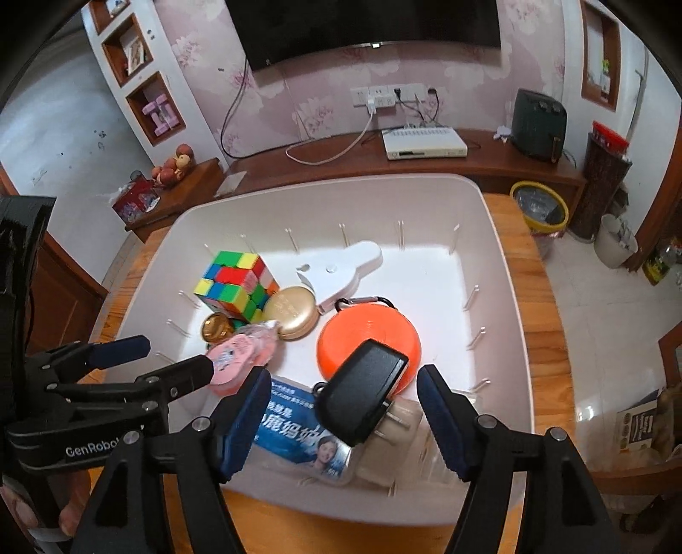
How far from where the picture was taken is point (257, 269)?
0.229 meters

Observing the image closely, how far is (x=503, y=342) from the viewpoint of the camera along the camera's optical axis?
0.137 metres

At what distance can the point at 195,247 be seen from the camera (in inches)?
10.77

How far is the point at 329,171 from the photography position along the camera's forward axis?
2.978 ft

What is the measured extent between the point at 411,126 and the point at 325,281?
3.781 feet

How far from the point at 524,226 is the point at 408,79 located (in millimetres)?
1026

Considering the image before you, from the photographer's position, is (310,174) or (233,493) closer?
(233,493)

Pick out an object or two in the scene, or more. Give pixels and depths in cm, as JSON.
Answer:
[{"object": "orange disc", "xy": [367, 330], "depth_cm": 18.0}, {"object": "blue-labelled box", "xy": [299, 431], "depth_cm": 15.9}, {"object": "black key fob", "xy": [362, 390], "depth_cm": 13.3}]

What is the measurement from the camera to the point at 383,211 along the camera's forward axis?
0.768 feet

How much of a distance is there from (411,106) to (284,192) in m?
1.105

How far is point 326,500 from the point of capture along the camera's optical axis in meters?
0.111

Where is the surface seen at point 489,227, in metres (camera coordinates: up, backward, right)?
(0.052, -0.161, 0.102)

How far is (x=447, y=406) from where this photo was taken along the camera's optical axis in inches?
3.33

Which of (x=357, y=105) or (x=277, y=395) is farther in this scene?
(x=357, y=105)

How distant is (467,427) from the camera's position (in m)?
0.074

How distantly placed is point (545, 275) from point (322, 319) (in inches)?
9.40

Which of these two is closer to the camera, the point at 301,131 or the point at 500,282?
the point at 500,282

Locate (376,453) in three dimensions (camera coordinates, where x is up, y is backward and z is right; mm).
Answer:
(-92, -139, 19)
